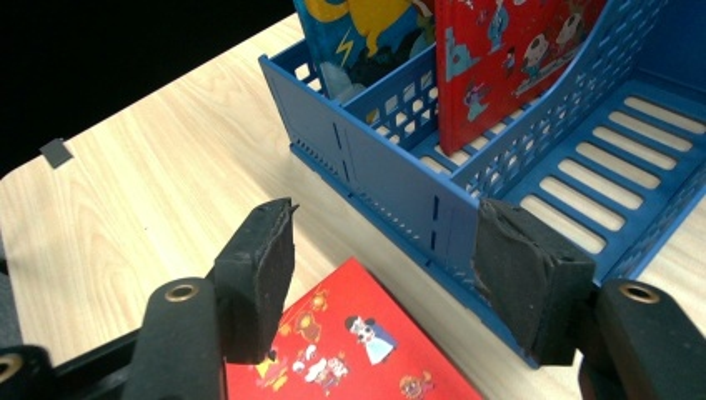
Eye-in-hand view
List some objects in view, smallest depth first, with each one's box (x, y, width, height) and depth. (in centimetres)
red illustrated book: [226, 258, 255, 142]; 20.3 cm
red illustrated book: [435, 0, 171, 155]; 25.5 cm
blue illustrated book: [293, 0, 142, 102]; 26.9 cm
blue plastic basket: [260, 0, 446, 353]; 27.5 cm
gray tape piece: [40, 138, 33, 30]; 38.1 cm

